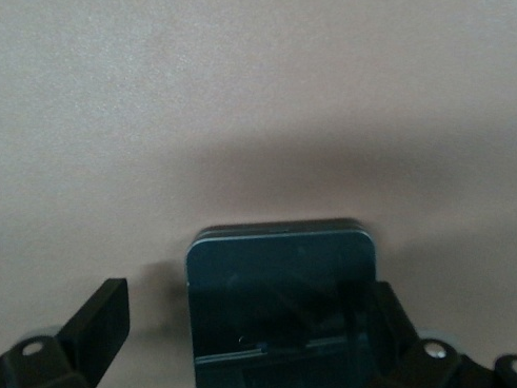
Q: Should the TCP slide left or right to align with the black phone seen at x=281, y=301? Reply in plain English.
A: To reach the black phone seen at x=281, y=301, the hand has to go right.
